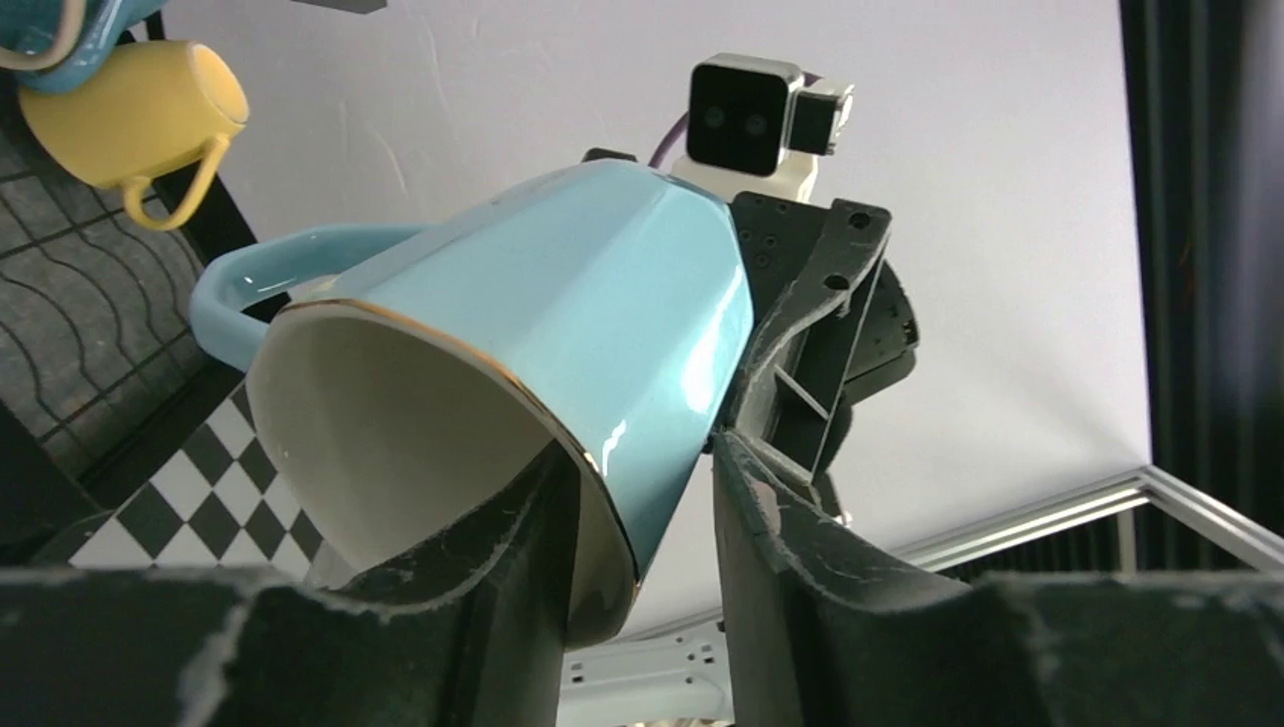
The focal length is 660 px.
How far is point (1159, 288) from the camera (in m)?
2.195
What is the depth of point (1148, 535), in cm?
275.0
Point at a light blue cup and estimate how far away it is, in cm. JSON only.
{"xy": [527, 324], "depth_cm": 10.7}
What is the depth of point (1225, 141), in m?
1.849
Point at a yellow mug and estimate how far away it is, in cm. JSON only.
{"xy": [153, 117], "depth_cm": 41.8}
